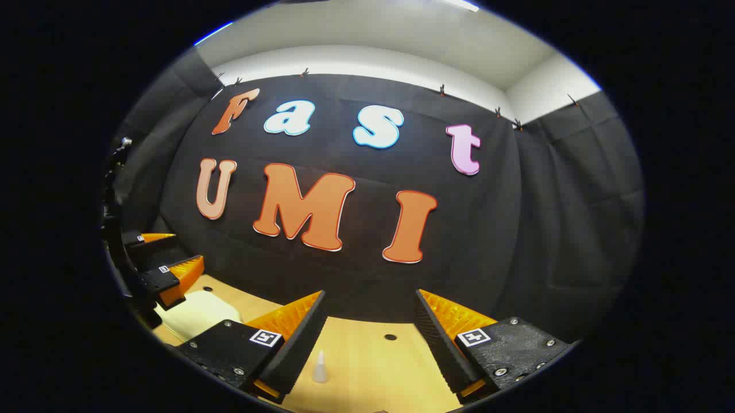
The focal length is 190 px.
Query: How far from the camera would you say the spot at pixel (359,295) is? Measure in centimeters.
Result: 64.7 cm
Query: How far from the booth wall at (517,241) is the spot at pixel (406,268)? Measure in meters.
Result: 0.575 m
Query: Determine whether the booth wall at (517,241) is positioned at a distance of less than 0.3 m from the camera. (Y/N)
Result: N
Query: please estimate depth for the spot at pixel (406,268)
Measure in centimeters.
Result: 64.8 cm
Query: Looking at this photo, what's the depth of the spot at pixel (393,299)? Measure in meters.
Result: 0.656 m
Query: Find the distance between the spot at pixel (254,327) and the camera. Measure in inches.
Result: 2.5 in
